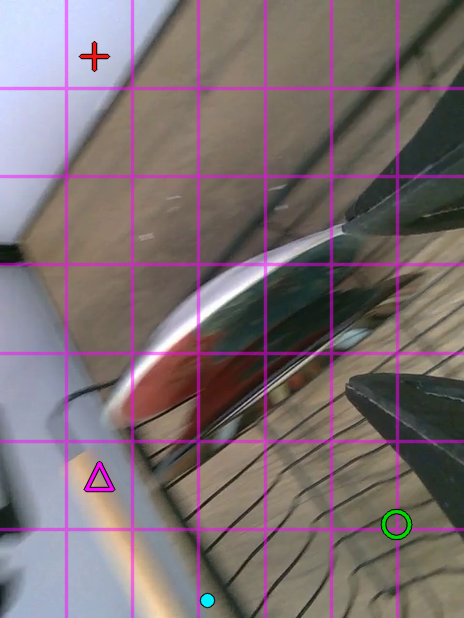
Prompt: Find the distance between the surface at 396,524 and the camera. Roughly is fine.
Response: 35 cm

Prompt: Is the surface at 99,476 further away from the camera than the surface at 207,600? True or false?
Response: false

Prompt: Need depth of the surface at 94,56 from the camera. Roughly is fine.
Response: 45 cm

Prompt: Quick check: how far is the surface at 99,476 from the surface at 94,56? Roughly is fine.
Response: 46 cm

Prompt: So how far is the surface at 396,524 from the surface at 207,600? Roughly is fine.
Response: 28 cm

